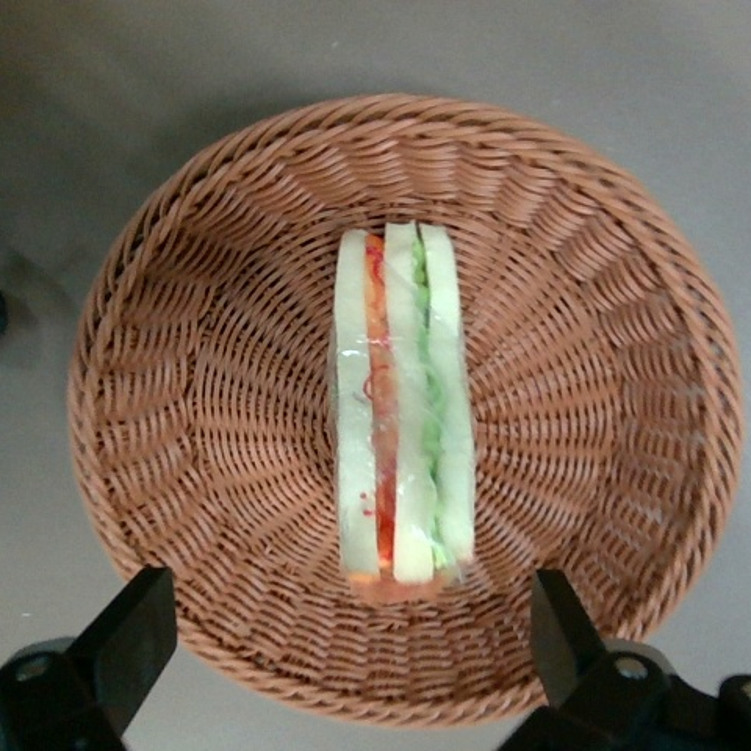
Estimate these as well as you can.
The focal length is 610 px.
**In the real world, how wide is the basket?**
28.7 centimeters

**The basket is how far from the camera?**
30.4 centimeters

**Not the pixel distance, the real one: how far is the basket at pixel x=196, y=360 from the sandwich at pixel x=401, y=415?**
13.7 centimeters

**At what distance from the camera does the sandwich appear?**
21.6 centimeters

